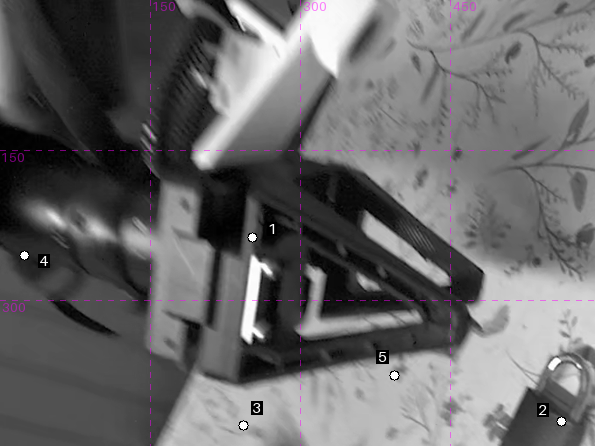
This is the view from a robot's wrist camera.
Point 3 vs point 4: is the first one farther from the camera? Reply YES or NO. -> YES
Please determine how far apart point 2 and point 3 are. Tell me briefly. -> The segment joining point 2 and point 3 has a length of 346 mm.
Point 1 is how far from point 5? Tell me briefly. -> The straight-line distance between point 5 and point 1 is 190 mm.
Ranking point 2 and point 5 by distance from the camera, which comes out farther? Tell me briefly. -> Out of point 2 and point 5, the one further from the camera is point 5.
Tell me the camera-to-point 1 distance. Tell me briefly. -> From the viewpoint of this photo, point 1 is 198 mm away.
